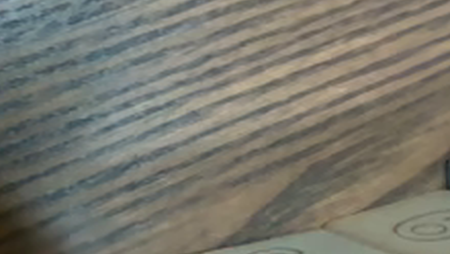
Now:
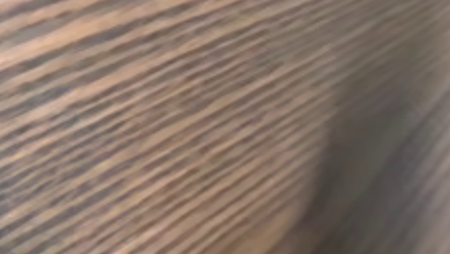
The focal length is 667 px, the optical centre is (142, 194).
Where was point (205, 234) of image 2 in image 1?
[433, 58]
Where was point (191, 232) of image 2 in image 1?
[414, 51]
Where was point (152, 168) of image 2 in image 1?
out of view
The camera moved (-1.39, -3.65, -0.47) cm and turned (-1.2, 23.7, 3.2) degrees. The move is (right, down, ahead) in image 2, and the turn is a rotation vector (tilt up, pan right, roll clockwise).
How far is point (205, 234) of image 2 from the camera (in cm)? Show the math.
In image 1: (433, 58)
Lens distortion: small
With the camera's turn undone = (433, 58) rotated by (1.2, -23.7, -3.2) degrees = (134, 48)
Shift in y = 48 - 234 = -186 px
Pixels from centre = 48 - 194 = -146 px
Depth = (focal length * move down - pixels from centre * move ahead) / shift = (667 * (-3.65) - (-146) * (-0.47)) / (-186) = (-2434.55 - 68.62) / (-186) = -2503.17 / (-186) = 13.5 cm
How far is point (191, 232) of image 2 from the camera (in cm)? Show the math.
In image 1: (414, 51)
Lens distortion: small
With the camera's turn undone = (414, 51) rotated by (1.2, -23.7, -3.2) degrees = (117, 40)
Shift in y = 40 - 232 = -192 px
Pixels from centre = 40 - 194 = -154 px
Depth = (focal length * move down - pixels from centre * move ahead) / shift = (667 * (-3.65) - (-154) * (-0.47)) / (-192) = (-2434.55 - 72.38) / (-192) = -2506.93 / (-192) = 13.1 cm
